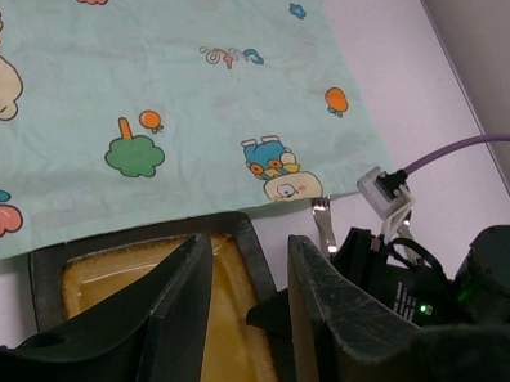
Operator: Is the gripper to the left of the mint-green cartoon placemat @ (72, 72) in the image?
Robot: nope
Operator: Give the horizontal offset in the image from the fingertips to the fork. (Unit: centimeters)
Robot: 6.6 centimetres to the right
